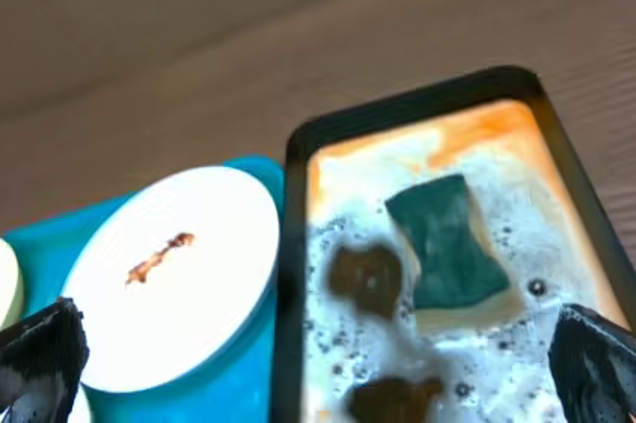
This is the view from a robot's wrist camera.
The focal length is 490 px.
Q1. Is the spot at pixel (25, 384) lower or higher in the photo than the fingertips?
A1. lower

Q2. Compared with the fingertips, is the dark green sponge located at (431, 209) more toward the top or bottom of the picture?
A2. top

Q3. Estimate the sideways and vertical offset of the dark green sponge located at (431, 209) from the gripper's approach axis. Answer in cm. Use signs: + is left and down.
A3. [-7.1, 8.7]

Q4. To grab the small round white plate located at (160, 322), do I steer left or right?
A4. left

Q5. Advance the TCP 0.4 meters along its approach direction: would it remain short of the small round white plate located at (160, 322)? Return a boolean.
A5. false

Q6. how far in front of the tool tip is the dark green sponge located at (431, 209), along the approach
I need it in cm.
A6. 18.7

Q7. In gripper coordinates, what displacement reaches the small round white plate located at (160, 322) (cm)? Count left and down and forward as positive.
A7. [11.4, 19.1, 19.8]

